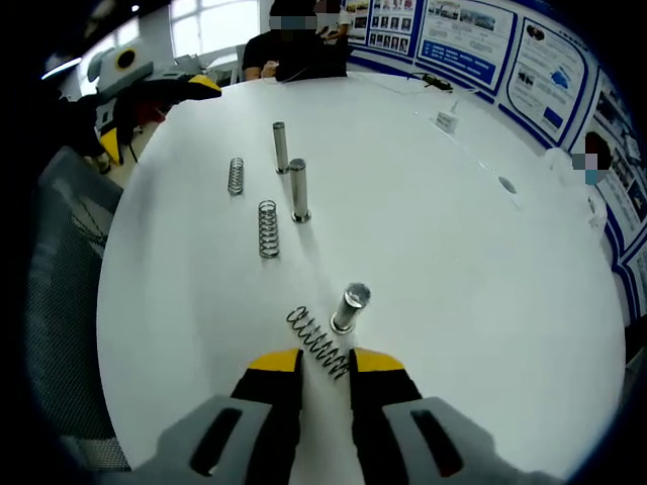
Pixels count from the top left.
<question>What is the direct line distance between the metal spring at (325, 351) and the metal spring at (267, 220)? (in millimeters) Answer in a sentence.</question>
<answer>The real-world distance between the metal spring at (325, 351) and the metal spring at (267, 220) is approximately 116 mm.</answer>
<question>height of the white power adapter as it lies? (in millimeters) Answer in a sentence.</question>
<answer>As it sits, the white power adapter is 37 mm tall.</answer>
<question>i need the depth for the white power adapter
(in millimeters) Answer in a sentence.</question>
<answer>The white power adapter is at a depth of 301 mm.</answer>
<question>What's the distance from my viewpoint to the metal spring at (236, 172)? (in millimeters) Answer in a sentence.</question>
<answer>Relative to the camera, the metal spring at (236, 172) sits at a depth of 208 mm.</answer>
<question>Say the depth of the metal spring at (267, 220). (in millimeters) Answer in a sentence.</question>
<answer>The metal spring at (267, 220) lies at roughly 179 mm from the camera.</answer>
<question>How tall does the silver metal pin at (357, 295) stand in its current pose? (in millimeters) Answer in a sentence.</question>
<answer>As it sits, the silver metal pin at (357, 295) is 58 mm tall.</answer>
